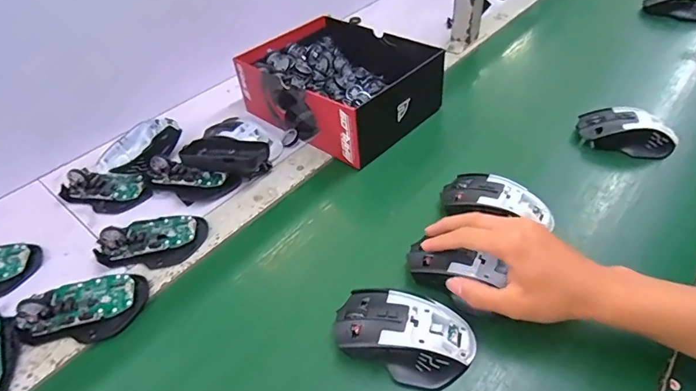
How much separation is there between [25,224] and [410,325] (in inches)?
18.90

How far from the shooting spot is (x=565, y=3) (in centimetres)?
116.0

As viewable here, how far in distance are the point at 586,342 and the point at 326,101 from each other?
36.4 centimetres

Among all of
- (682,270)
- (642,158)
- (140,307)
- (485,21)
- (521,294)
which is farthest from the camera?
(485,21)

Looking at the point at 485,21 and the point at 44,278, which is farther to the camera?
the point at 485,21

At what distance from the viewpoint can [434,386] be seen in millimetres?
348

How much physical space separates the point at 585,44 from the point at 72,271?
1.292 m

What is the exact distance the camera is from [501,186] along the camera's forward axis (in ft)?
1.512

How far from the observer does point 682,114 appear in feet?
1.862

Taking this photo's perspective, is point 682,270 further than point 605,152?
Yes

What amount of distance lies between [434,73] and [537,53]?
31.96 inches

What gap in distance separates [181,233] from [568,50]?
3.833 feet

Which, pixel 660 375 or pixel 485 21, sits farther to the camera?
pixel 485 21

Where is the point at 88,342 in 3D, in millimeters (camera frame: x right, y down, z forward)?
(-240, 136, 405)

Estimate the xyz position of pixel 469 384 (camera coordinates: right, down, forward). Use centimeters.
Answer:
(9.8, 15.3, 35.2)

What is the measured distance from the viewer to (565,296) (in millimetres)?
338

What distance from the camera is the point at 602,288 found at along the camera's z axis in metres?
0.333

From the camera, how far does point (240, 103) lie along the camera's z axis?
2.280ft

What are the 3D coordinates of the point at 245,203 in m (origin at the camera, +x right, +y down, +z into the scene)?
(-0.124, 0.010, 0.524)

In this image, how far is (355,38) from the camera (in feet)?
2.212

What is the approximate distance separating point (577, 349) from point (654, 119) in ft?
1.109

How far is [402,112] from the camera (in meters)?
0.568

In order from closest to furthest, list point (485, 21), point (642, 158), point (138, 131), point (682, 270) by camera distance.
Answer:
1. point (642, 158)
2. point (138, 131)
3. point (682, 270)
4. point (485, 21)
